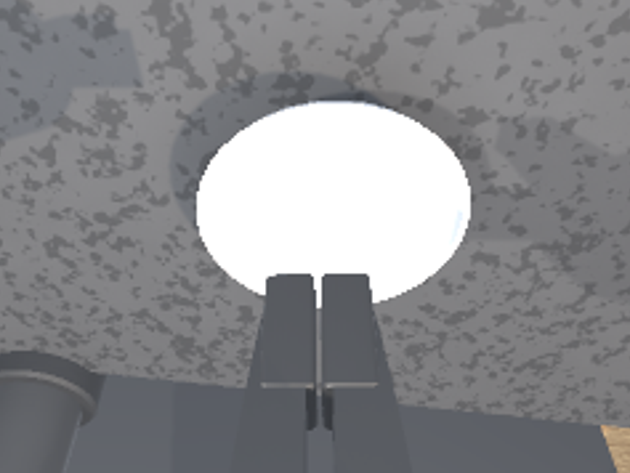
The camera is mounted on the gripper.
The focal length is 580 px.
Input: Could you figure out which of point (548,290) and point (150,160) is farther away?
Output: point (548,290)
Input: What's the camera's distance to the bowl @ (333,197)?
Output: approx. 31.0 centimetres
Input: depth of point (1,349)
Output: approx. 41.5 centimetres
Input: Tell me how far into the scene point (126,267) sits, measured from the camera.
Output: approx. 35.3 centimetres
